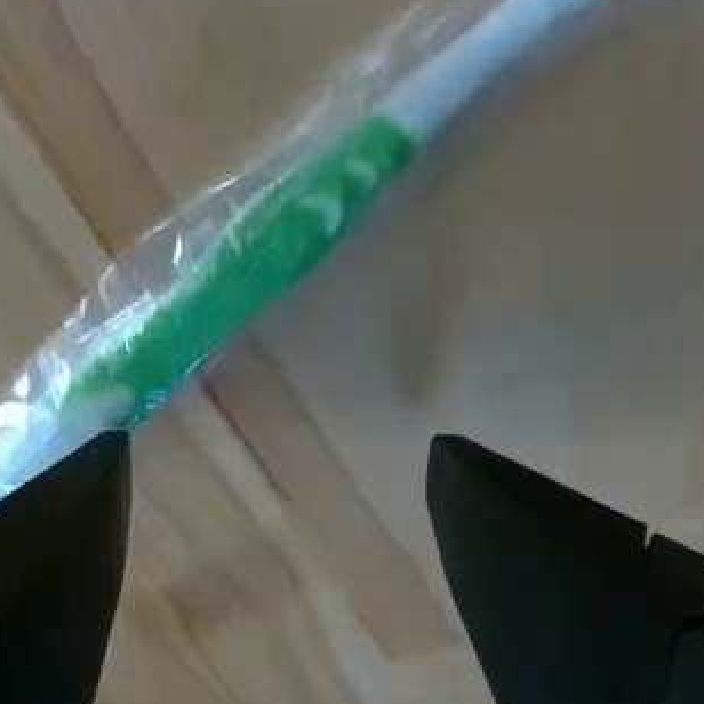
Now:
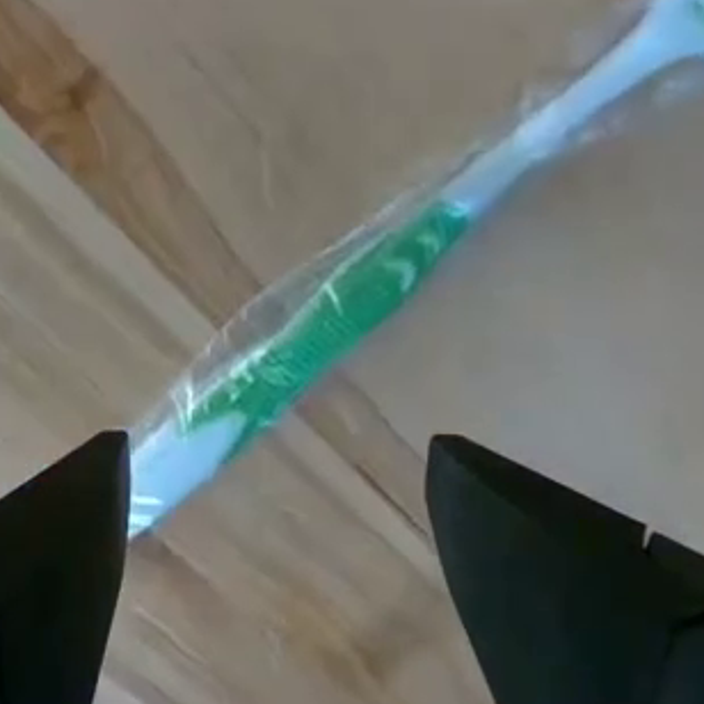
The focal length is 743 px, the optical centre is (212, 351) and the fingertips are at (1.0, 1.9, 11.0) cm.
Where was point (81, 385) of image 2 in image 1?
out of view
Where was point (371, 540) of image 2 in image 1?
[206, 476]
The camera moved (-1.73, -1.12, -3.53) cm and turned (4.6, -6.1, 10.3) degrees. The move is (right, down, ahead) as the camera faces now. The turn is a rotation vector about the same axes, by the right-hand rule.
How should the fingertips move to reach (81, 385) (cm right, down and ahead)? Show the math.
In image 1: out of view, so can't triangulate
Depth by eye: about 14.2 cm
Right of the camera = (x - centre x) * depth / focal length = (81 - 212) * 14.2 / 743 = -2.5 cm
Down from the camera = (y - centre y) * depth / focal length = (385 - 351) * 14.2 / 743 = 0.6 cm
Offset = (right, down, depth) - fingertips = (-2.5, 0.6, 14.2) - (1.0, 1.9, 11.0) = (-3.5, -1.3, 3.2) cm
Would closing now pinch that exact spot? no
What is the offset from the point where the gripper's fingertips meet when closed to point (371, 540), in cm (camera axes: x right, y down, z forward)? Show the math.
In image 1: (206, 476)
Lens distortion: small
Without the rotation = (206, 476) rotated by (-4.6, 6.1, -10.3) degrees = (314, 531)
Parallax in x = 314 - 371 = -57 px
Pixels from centre = 314 - 212 = 102 px
Depth = (focal length * move right - pixels from centre * move ahead) / parallax = (743 * (-1.73) - 102 * (-3.53)) / (-57) = (-1285.39 - (-360.06)) / (-57) = -925.33 / (-57) = 16.2 cm
Right of the camera = (x - centre x) * depth / focal length = (371 - 212) * 16.2 / 743 = 3.5 cm
Down from the camera = (y - centre y) * depth / focal length = (540 - 351) * 16.2 / 743 = 4.1 cm
Offset = (right, down, depth) - fingertips = (3.5, 4.1, 16.2) - (1.0, 1.9, 11.0) = (2.5, 2.2, 5.2) cm
Would closing now pinch that exact spot? no
